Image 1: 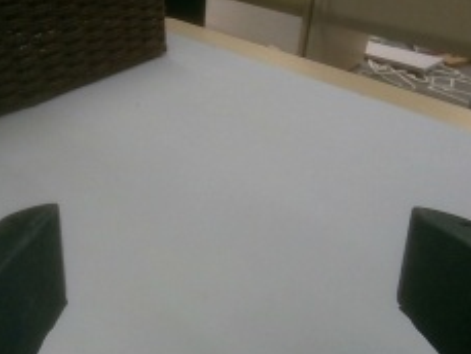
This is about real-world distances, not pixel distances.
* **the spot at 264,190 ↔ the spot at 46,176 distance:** 0.164 m
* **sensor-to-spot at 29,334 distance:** 0.079 m
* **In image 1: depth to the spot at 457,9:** 1.548 m
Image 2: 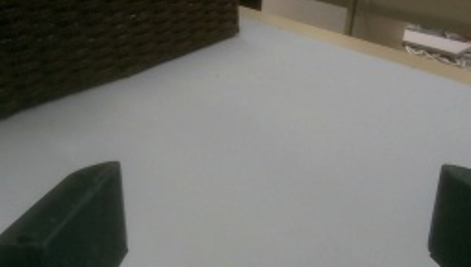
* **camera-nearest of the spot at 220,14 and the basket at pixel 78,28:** The basket at pixel 78,28
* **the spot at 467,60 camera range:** 2.156 m
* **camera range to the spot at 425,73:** 0.457 m
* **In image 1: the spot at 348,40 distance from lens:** 2.168 m
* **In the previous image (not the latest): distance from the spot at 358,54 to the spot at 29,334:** 2.415 m
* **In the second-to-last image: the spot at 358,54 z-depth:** 2.319 m
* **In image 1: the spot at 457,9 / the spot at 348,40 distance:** 0.657 m
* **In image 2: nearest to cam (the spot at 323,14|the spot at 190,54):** The spot at 190,54
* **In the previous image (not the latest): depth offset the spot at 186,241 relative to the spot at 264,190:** -0.051 m
